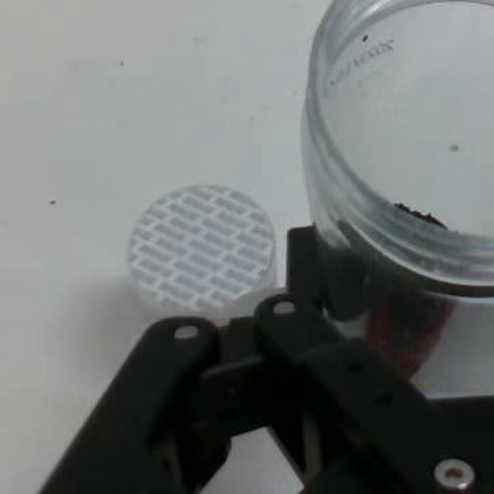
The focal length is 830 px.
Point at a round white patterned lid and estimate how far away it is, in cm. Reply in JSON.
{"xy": [203, 240], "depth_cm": 35.6}
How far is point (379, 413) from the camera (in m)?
0.104
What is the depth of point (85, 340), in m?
0.451
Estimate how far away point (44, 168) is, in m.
0.518
